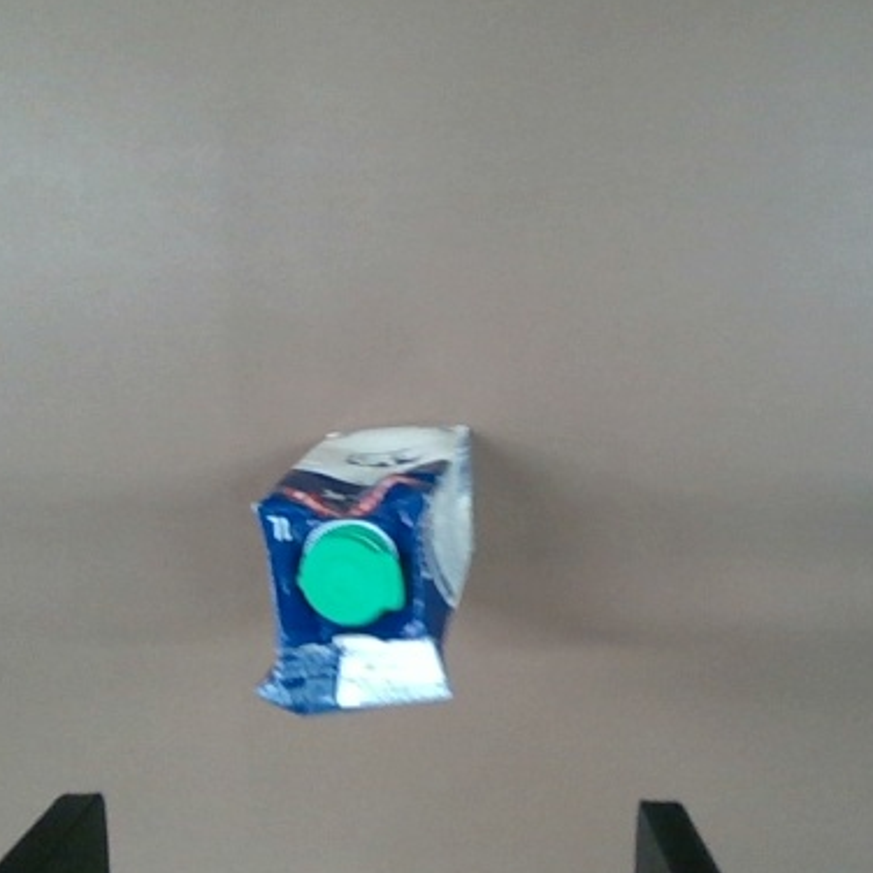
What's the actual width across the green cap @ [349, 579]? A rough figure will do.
3 cm
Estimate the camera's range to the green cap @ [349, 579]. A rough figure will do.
30 cm
